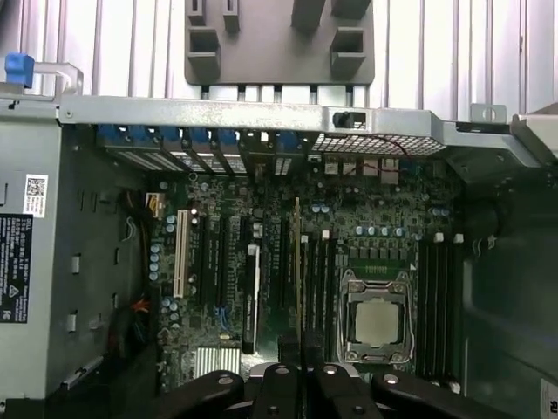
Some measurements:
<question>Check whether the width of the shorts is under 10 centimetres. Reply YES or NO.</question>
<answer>not in frame</answer>
